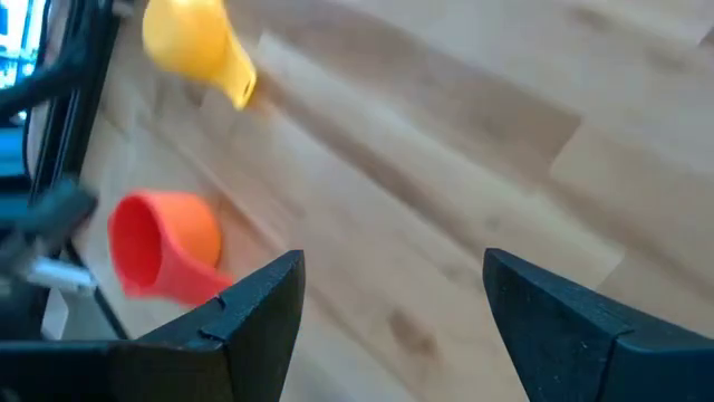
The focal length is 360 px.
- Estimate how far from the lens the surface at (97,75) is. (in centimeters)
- I'd estimate 41.0 cm.
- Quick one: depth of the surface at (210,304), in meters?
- It's about 0.071 m away.
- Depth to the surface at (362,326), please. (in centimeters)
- Estimated at 24.0 cm.
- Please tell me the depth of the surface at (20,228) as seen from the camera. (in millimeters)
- Looks like 181 mm.
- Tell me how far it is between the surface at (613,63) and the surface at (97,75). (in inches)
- roughly 19.4 in
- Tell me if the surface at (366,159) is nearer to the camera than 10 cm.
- Nope
